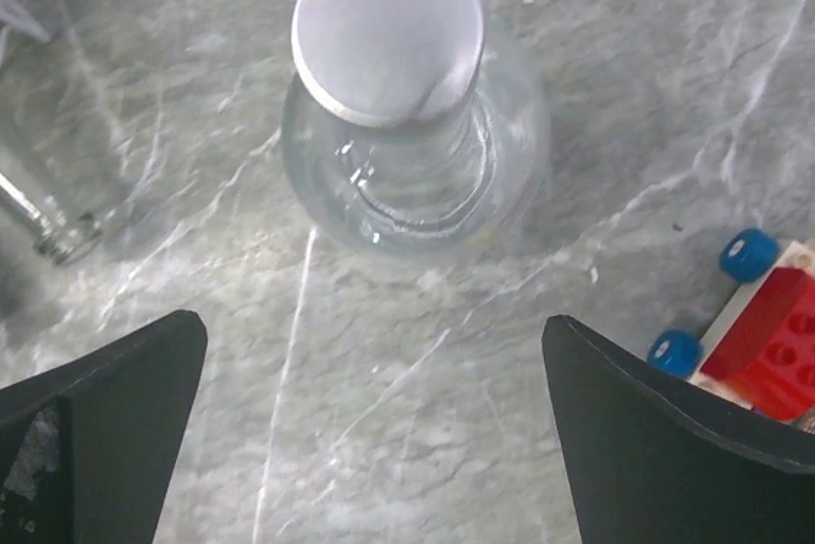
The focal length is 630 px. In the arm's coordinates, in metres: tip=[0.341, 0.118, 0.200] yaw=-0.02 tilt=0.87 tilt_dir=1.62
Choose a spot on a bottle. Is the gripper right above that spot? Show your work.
Bottle: at (417, 120)
Spot straight below the gripper: (412, 281)
Offset right in the picture ≈ 0.013 m
Offset up in the picture ≈ 0.040 m
Picture right, in the arm's axes = (cos(yaw), sin(yaw)) = (cos(-0.02), sin(-0.02)) = (1.000, -0.020)
Picture up, in the arm's axes = (-sin(yaw), cos(yaw)) = (0.020, 1.000)
Move = offset right × picture right + offset up × picture up = 0.013 × (1.000, -0.020) + 0.040 × (0.020, 1.000) = (0.014, 0.040) m
New position = tip + move = (0.341, 0.118) + (0.014, 0.040) = (0.355, 0.158) m
Distance to move = √(0.014² + 0.040²) = 0.042 m
Lined up (within 0.02 m)? 0.042 ≥ 0.02, so no
